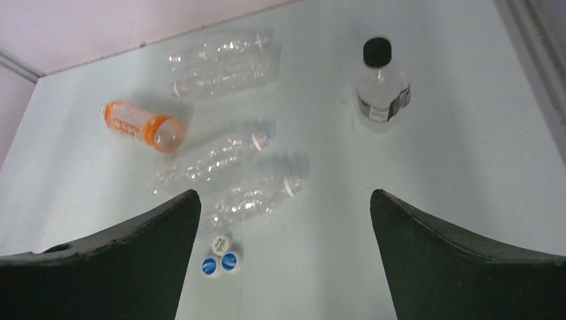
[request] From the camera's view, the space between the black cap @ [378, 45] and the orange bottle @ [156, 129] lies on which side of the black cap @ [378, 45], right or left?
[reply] left
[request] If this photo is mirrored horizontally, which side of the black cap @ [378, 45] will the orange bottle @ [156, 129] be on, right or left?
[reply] right
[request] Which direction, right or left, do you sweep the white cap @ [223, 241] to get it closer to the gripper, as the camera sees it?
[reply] right
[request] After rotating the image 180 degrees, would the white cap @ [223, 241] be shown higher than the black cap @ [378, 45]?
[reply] yes
